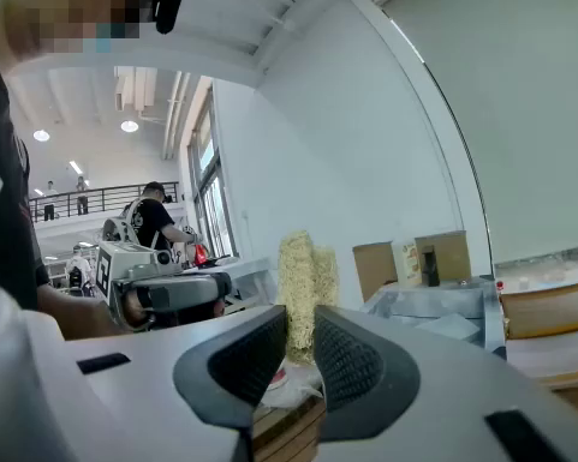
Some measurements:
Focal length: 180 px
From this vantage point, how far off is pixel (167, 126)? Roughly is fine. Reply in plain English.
The depth of pixel (167, 126) is 437 cm.

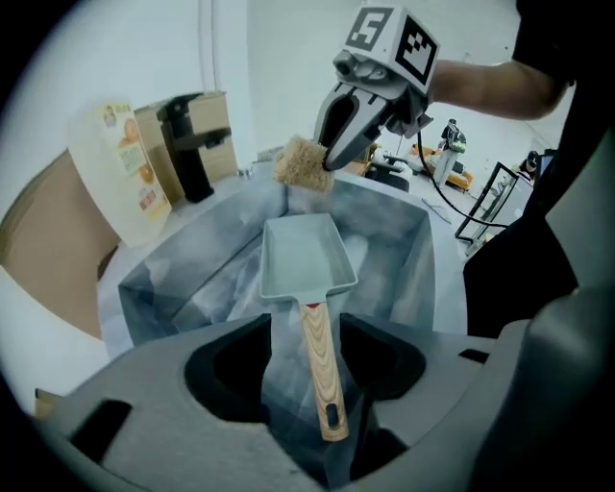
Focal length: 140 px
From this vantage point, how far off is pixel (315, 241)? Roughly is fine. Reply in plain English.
The depth of pixel (315, 241) is 34 cm.

